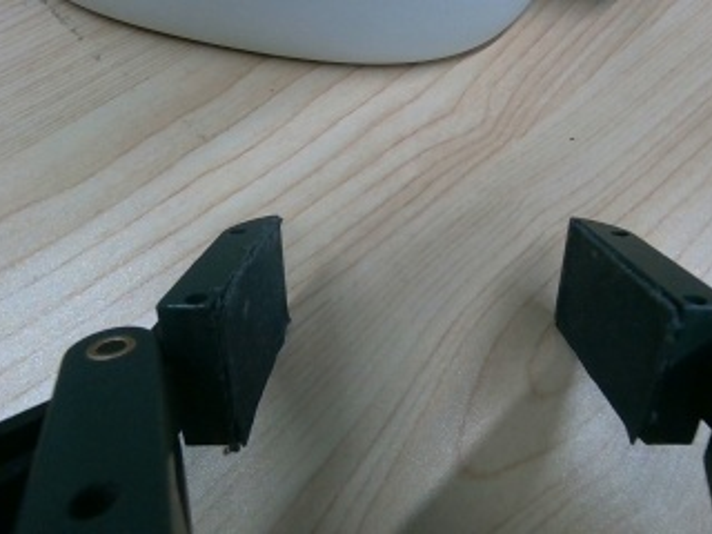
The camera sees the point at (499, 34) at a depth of 0.146 m.
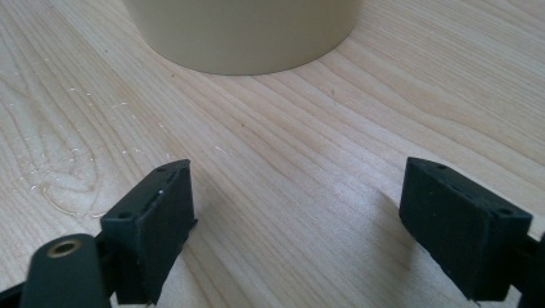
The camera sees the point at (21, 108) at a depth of 0.129 m.
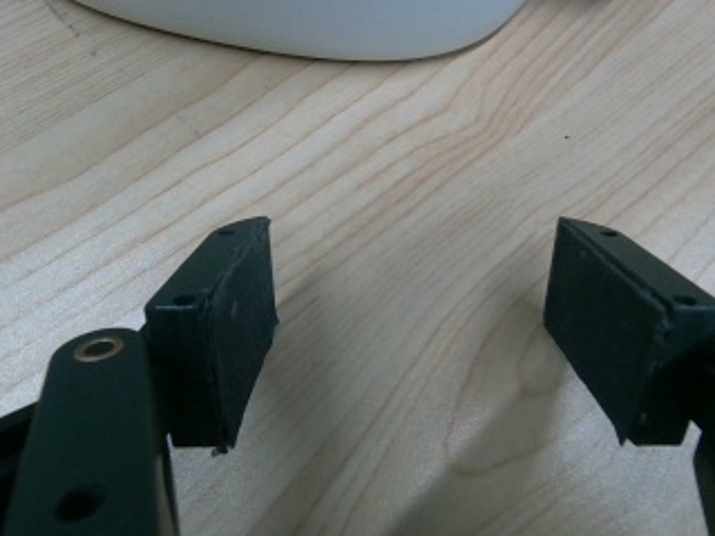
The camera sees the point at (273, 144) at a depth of 0.130 m.
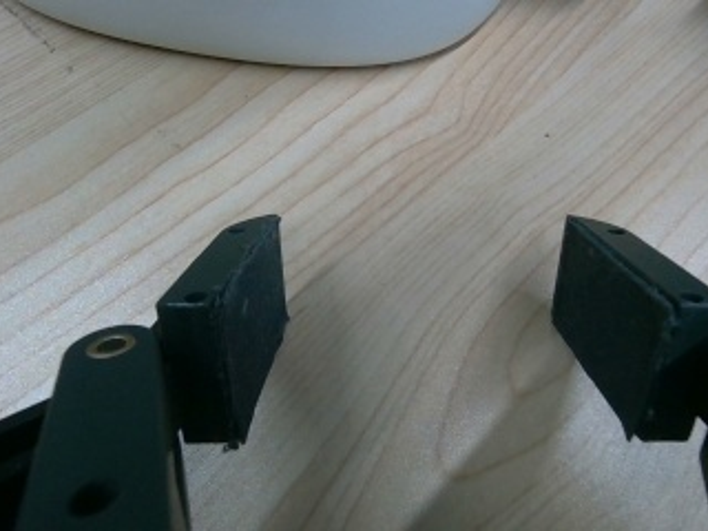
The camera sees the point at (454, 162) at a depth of 0.125 m.
